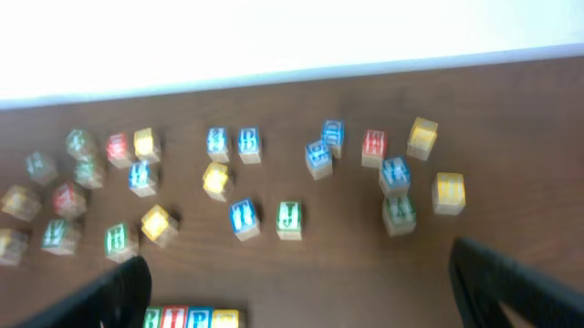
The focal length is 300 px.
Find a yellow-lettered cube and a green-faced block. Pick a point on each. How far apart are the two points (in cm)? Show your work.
Yellow-lettered cube: at (449, 195), depth ~ 36.2 cm
Green-faced block: at (288, 224), depth ~ 37.2 cm
Gap in the image plane ~ 20.1 cm
Depth gap = 37.2 - 36.2 = 1.0 cm
Distance = sqrt(gap in the image plane**2 + depth gap**2) = sqrt(20.1**2 + 1.0**2) = 20.1 cm
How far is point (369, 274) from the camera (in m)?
0.354
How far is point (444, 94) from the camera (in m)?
0.493
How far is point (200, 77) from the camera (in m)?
0.575
